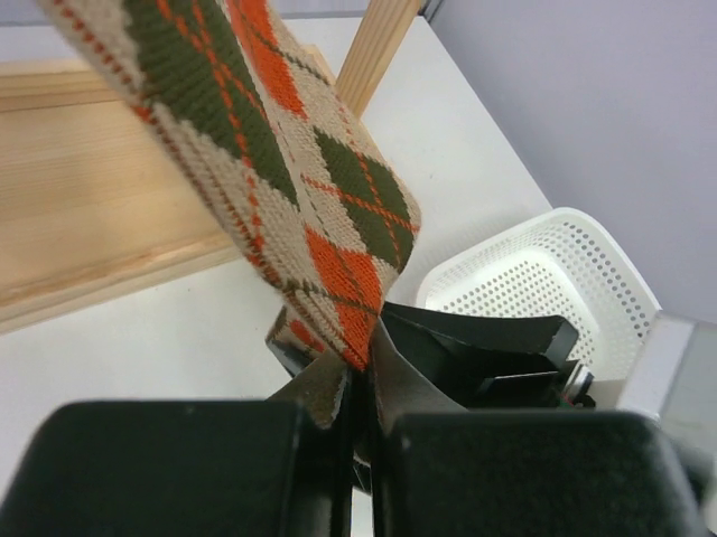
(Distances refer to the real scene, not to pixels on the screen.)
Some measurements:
Q: How far is the point at (638, 303) away from the point at (22, 134)? A rough figure will do. Use a full sentence.
A: Between the point at (638, 303) and the point at (22, 134), the distance is 29 inches.
Q: Identify the one closer to the camera: the point at (137, 318) or the point at (464, 360). Use a full sentence.
A: When the point at (137, 318) and the point at (464, 360) are compared by distance to the camera, the closer is the point at (464, 360).
Q: If I'm looking through this camera, how far away is the point at (353, 131)? A rough figure will do. Use a full sentence.
A: The range from the camera to the point at (353, 131) is 5 inches.
Q: Compared with the point at (515, 150), is the point at (638, 303) closer to the camera? Answer yes or no.
A: Yes.
Q: Looking at this photo, what's the depth of the point at (440, 228)? A rough figure will do. Use a full sentence.
A: Relative to the camera, the point at (440, 228) sits at a depth of 23 inches.
Q: Would you say the point at (22, 134) sits under 8 inches away from the camera? Answer yes or no.
A: No.
